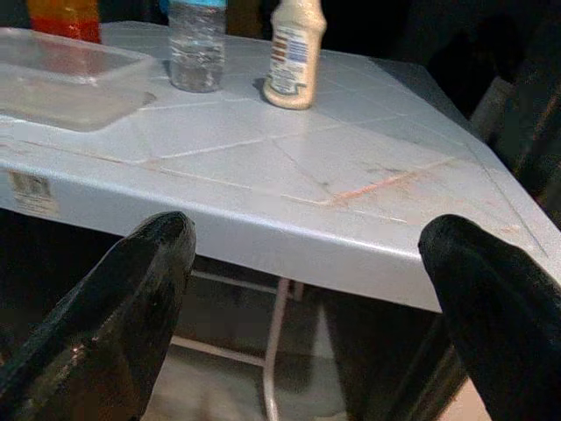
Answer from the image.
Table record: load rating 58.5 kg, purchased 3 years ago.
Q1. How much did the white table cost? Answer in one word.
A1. Unknown

Q2. whats closer to the camera the cream bottle @ (294, 53) or the surface at (339, 186)
A2. surface at (339, 186)

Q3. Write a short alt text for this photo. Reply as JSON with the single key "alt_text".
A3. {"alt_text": "Two dark gripper fingers in front of a worn white table with bottles and a clear plastic tub on it"}

Q4. How far do you reckon the cream bottle @ (294, 53) is from the surface at (157, 132) (m)?
A4. 0.167

Q5. Quick one: depth of the surface at (196, 355) (m)?
A5. 0.880

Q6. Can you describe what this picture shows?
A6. Two dark gripper fingers point toward a scuffed white table that holds a clear plastic tub, a clear bottle, a cream-coloured bottle and something red and orange at the back.

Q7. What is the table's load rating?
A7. 58.5 kg

